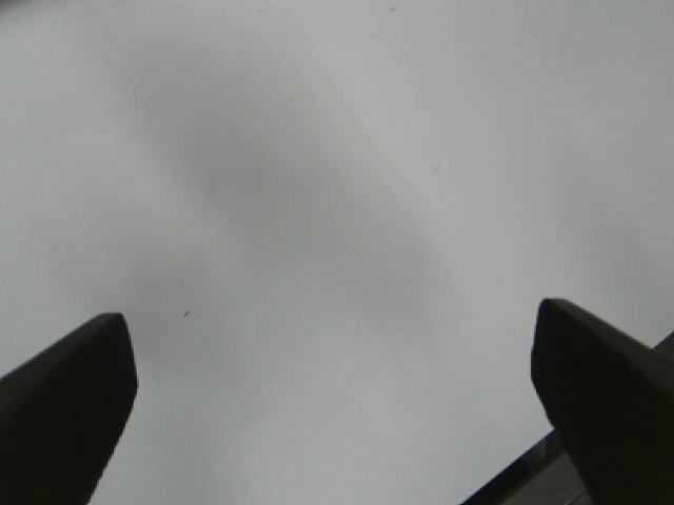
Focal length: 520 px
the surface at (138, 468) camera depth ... 9.3 inches
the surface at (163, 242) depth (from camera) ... 9.8 inches
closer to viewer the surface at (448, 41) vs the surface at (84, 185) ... the surface at (84, 185)
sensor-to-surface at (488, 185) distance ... 11.2 inches
